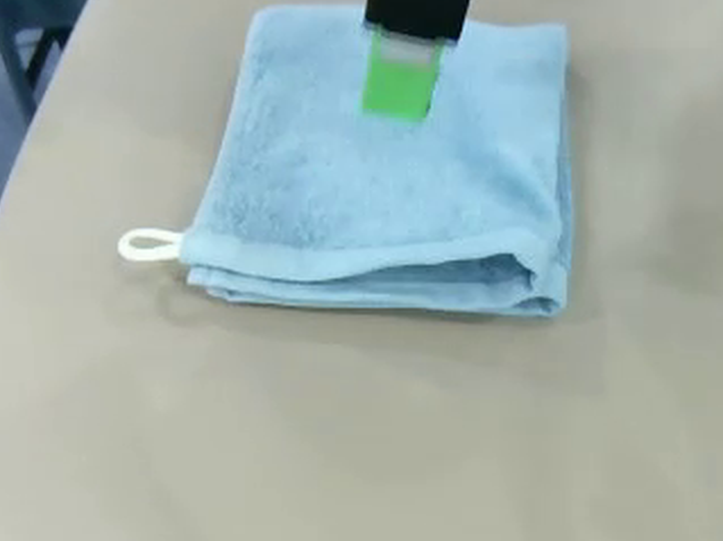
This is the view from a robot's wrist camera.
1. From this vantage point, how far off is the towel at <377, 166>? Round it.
About 0.41 metres.
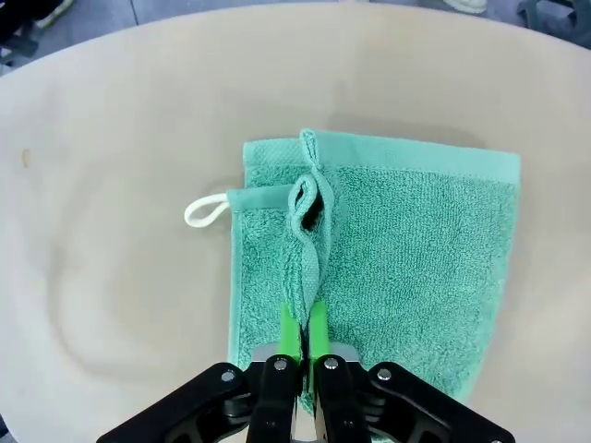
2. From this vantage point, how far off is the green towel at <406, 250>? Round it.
About 0.19 metres.
